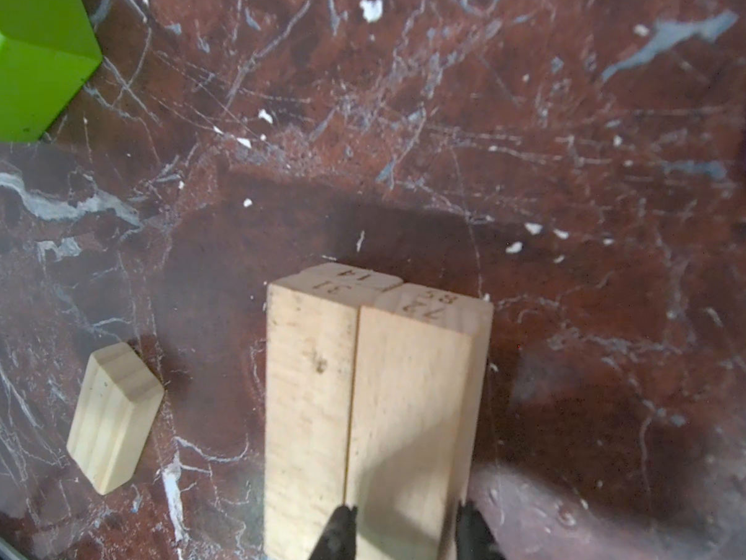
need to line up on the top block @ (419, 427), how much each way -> 0.2 in to the right, 0.9 in up
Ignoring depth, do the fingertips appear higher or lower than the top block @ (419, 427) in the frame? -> lower
